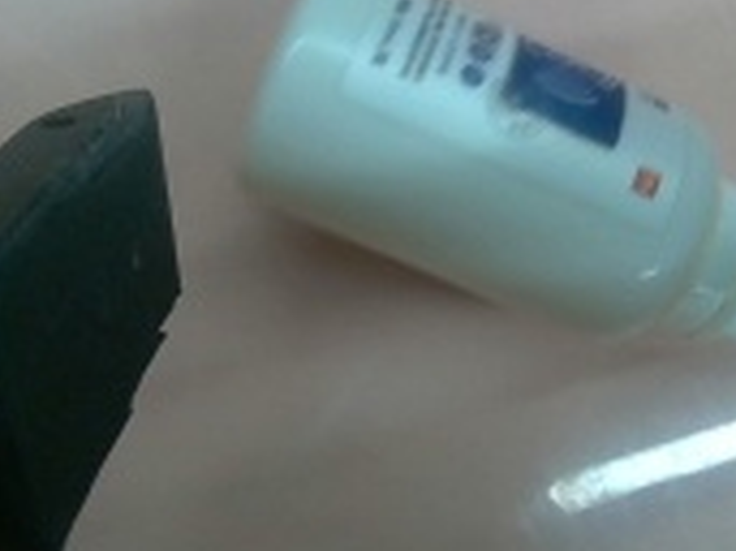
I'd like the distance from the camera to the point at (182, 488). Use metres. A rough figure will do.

0.13 metres

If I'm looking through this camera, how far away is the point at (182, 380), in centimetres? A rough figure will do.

13 centimetres

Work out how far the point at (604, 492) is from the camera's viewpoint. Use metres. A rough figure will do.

0.13 metres

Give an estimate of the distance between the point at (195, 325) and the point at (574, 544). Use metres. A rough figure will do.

0.06 metres

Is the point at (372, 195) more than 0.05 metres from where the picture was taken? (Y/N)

Y

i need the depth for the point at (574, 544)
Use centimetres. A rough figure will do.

13 centimetres

